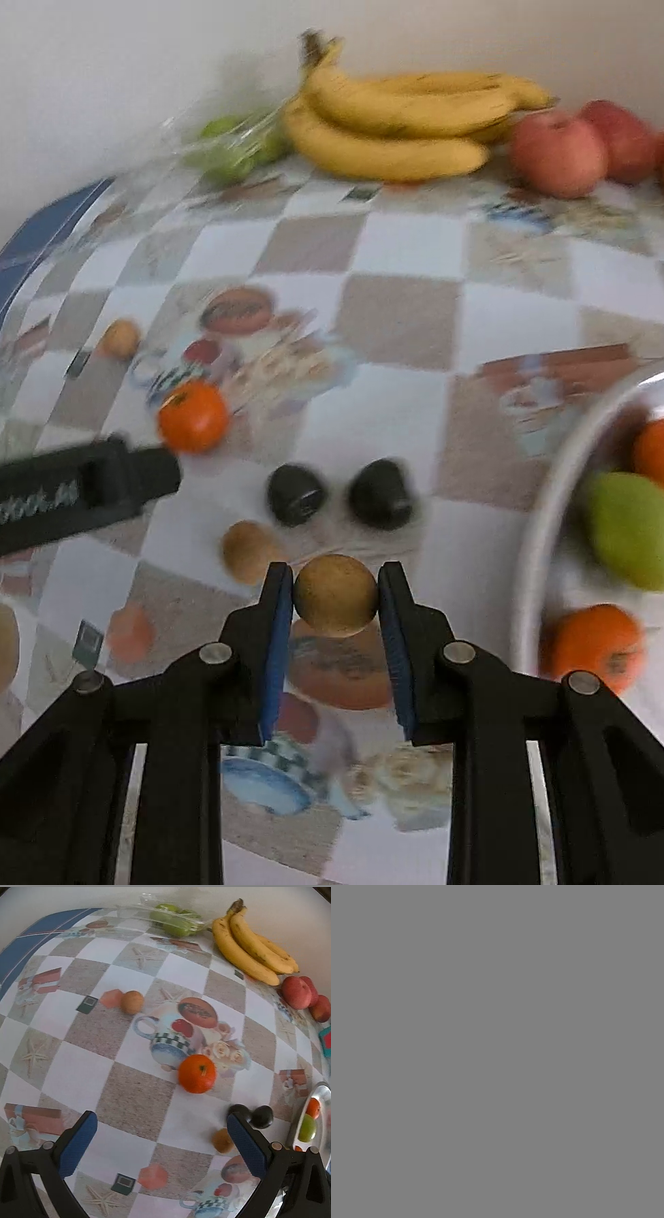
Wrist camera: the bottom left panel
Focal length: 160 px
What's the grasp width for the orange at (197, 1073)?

37 mm, roughly.

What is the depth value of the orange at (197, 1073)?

About 134 mm.

